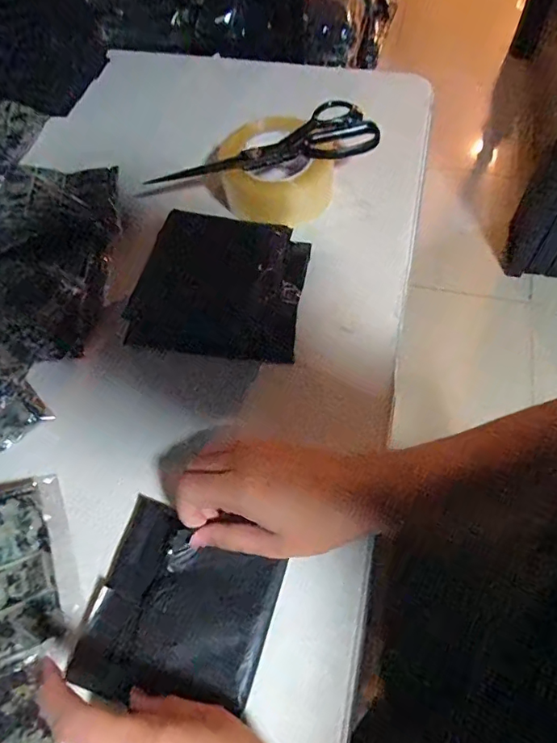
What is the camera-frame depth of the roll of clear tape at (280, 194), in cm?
53.9
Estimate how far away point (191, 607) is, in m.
0.34
